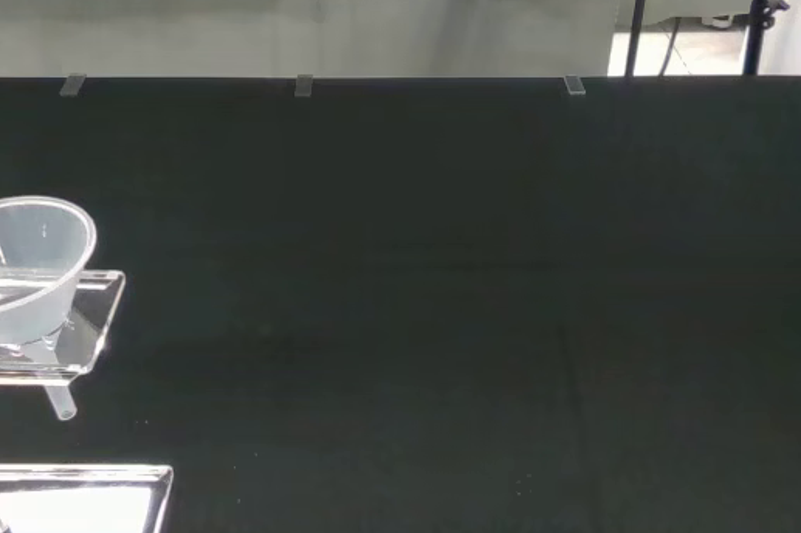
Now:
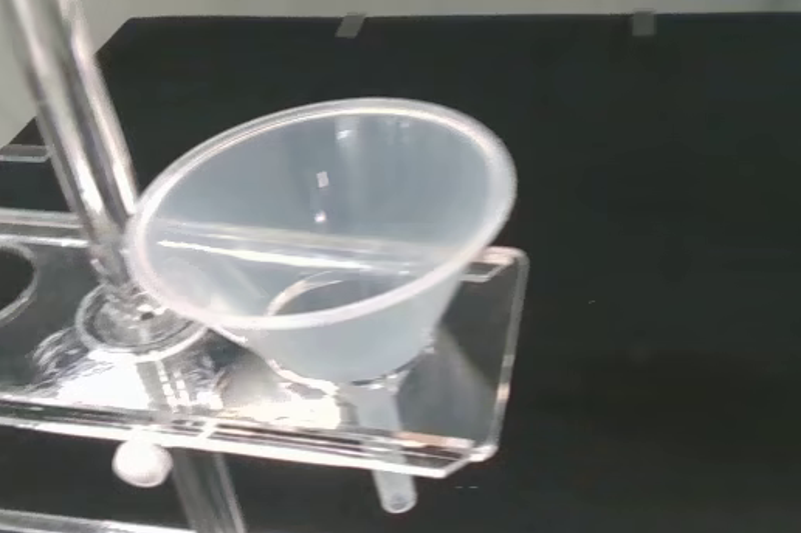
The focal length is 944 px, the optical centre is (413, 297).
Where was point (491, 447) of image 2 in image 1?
[89, 366]
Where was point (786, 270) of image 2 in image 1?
[368, 271]
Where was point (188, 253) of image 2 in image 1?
out of view
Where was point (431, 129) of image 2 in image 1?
[55, 211]
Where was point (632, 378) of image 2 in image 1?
[258, 346]
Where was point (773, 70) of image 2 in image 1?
[388, 127]
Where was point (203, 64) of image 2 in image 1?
out of view
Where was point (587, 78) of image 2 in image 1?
[257, 133]
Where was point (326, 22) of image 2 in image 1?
[53, 82]
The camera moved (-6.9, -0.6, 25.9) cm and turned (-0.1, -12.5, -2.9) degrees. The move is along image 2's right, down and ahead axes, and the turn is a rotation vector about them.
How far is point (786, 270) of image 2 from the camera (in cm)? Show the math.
In image 1: (368, 271)
Lens distortion: small
Corrected for the turn = (368, 271) rotated by (0.1, 12.5, 2.9) degrees = (577, 272)
Shift in x = 577 - 786 = -209 px
Pixels from centre = 577 - 413 = 164 px
Depth = (focal length * move right - pixels from centre * move ahead) / shift = (944 * (-6.9) - 164 * 25.9) / (-209) = (-6513.6 - 4247.6) / (-209) = -10761.2 / (-209) = 51.5 cm
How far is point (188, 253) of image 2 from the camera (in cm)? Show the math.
In image 1: out of view, so can't triangulate
Depth ≈ 23.3 cm
